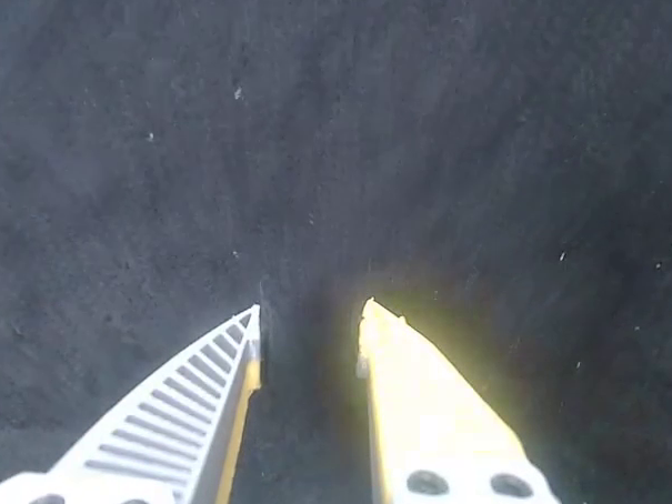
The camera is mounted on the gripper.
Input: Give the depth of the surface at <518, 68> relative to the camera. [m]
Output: Around 0.148 m
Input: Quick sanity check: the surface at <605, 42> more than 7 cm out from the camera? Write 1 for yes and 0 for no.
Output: 1
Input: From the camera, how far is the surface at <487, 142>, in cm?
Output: Around 14.7 cm
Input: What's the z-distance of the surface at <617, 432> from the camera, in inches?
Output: Around 5.8 in
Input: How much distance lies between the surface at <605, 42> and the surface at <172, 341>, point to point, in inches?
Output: Around 6.0 in
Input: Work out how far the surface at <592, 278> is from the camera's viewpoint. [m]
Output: Around 0.147 m
